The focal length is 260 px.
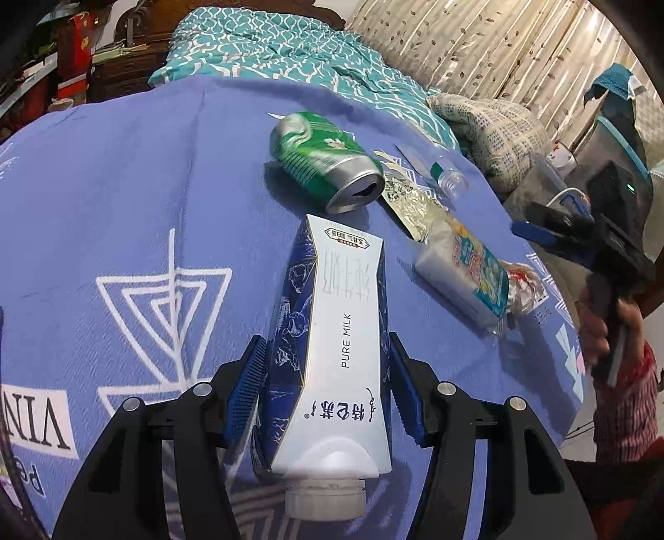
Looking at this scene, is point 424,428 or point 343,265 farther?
point 343,265

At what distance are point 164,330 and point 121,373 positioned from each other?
0.035 metres

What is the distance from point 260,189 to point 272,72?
612mm

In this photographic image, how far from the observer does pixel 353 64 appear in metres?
0.888

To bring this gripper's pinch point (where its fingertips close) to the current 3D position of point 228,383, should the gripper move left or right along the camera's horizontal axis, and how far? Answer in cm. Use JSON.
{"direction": "left", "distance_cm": 3.2}

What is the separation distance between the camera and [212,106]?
273 mm

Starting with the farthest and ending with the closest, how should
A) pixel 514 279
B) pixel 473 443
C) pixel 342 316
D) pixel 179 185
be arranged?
pixel 514 279, pixel 179 185, pixel 342 316, pixel 473 443

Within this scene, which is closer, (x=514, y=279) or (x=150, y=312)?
(x=150, y=312)

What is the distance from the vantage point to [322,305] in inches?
3.84

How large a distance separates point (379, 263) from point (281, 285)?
0.066 metres

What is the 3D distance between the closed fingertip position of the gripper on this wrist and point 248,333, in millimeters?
42

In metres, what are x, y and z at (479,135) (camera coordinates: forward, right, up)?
(0.594, 0.481, 0.448)

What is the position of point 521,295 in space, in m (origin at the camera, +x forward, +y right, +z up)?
(0.211, 0.207, -0.017)

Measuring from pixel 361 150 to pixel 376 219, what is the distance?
0.069 m

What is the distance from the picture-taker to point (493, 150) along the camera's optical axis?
0.580 metres

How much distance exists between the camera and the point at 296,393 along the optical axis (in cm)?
8.0

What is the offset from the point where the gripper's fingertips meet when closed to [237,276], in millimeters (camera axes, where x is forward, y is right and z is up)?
(18, -54, 37)

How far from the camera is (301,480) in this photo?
0.061m

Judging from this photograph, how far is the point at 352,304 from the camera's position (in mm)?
102

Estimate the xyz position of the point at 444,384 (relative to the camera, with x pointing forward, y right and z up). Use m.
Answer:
(0.074, 0.040, -0.036)

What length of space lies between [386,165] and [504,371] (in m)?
0.308

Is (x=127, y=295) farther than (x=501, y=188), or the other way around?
(x=501, y=188)

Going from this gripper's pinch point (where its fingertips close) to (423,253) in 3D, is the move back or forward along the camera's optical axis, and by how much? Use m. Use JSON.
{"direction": "forward", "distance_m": 0.067}

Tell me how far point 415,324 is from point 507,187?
2.492 ft

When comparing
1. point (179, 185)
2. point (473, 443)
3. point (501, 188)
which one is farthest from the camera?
point (501, 188)

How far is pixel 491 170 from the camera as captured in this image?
2.044ft

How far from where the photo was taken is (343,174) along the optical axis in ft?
0.567
